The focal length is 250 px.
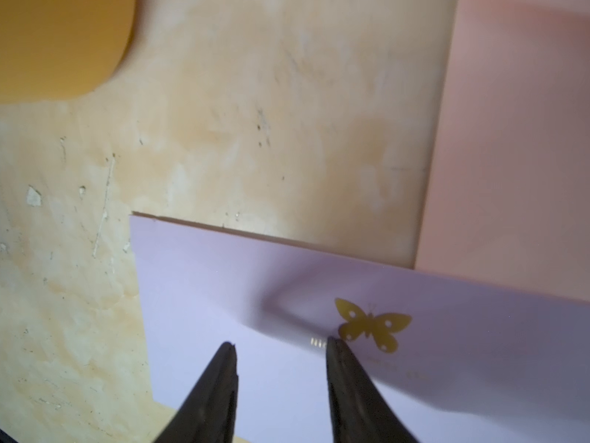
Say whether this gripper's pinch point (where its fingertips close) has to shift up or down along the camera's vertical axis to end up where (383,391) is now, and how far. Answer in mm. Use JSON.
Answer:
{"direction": "down", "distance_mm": 18}

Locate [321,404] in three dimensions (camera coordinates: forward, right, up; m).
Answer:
(0.117, 0.012, -0.078)

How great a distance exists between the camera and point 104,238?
125 millimetres

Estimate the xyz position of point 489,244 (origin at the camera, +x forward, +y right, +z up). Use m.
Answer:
(0.081, 0.061, -0.007)

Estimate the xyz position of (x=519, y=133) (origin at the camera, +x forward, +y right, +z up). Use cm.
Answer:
(7.2, 6.2, 2.3)

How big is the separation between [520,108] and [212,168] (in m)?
0.099

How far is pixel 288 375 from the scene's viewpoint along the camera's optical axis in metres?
0.118

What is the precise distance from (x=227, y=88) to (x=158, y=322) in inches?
4.60

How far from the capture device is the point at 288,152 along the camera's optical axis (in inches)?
3.50

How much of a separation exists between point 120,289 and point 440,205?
15.7cm

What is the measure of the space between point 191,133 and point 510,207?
4.38 inches

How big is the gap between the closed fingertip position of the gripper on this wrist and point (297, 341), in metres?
0.015

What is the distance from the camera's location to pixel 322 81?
0.262ft

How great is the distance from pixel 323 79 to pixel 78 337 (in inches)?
8.03

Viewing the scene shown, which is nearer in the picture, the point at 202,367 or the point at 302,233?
the point at 302,233

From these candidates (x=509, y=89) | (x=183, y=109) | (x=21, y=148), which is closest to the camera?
(x=509, y=89)

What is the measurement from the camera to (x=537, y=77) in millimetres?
67

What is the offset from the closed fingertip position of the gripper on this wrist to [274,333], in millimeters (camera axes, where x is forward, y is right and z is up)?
(16, -5, 0)

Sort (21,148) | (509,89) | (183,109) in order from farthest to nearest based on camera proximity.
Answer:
(21,148), (183,109), (509,89)

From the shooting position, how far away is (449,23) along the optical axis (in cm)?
6.8

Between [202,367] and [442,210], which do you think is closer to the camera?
[442,210]

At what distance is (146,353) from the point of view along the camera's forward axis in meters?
0.142

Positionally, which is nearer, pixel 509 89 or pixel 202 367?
pixel 509 89

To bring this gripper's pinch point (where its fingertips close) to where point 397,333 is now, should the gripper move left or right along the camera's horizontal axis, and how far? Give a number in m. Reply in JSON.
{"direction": "right", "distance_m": 0.043}

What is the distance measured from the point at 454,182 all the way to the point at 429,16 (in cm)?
4.4

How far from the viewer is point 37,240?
0.141 m

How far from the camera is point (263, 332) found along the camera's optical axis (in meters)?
0.115
